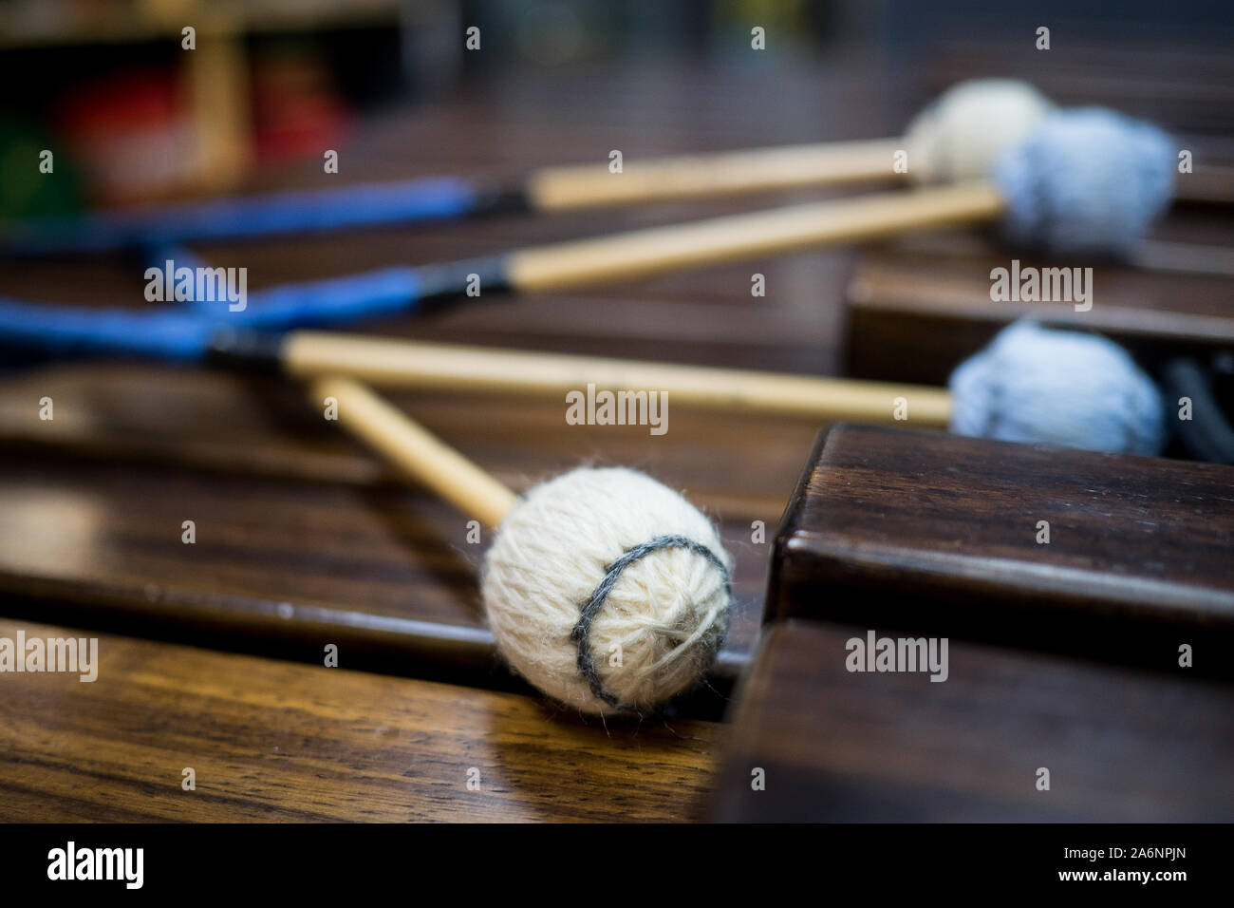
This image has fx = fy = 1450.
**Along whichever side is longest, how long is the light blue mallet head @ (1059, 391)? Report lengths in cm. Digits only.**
4.5

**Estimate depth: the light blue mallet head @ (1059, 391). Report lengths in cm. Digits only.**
30.5

